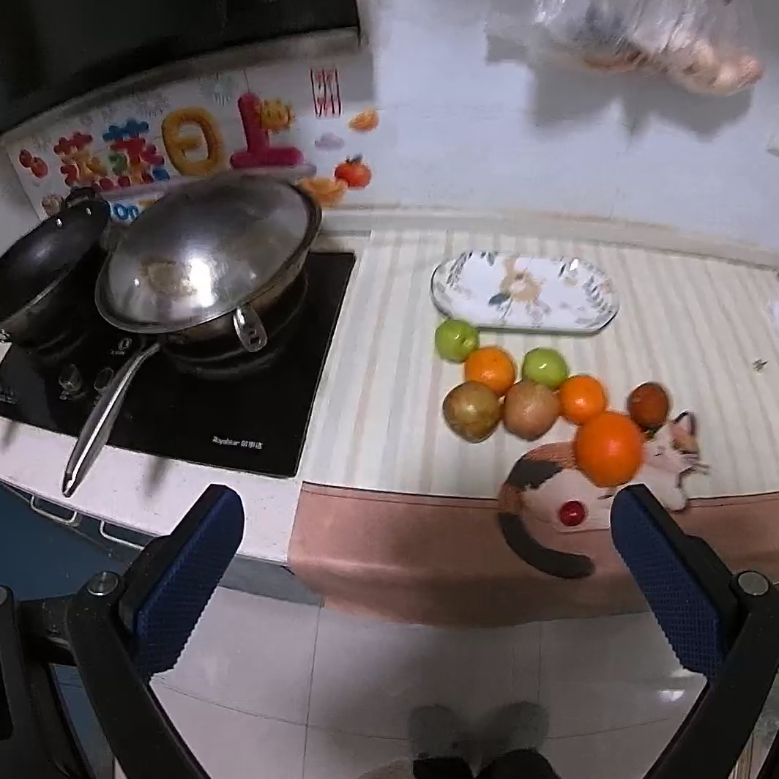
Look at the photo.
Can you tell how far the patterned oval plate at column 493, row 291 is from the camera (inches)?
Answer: I'd say 26.1 inches.
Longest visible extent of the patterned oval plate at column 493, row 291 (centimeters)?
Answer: That's around 27.8 centimeters.
